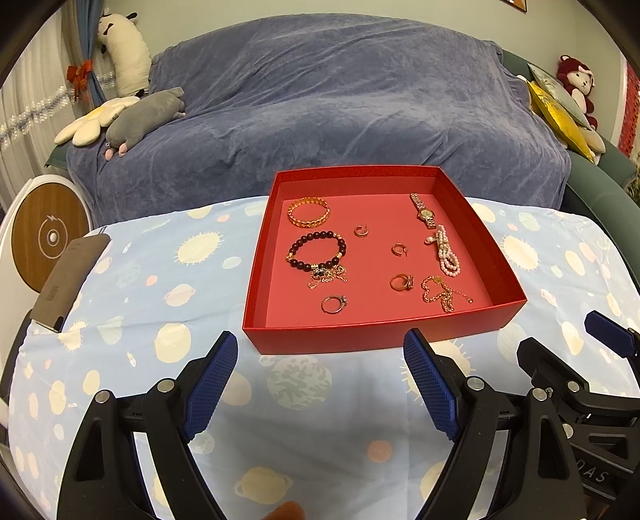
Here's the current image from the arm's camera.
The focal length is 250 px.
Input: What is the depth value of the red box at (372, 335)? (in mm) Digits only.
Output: 177
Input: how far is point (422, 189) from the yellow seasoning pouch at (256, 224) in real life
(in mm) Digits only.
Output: no yellow seasoning pouch in view
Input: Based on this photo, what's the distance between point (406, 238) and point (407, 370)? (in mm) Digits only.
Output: 162
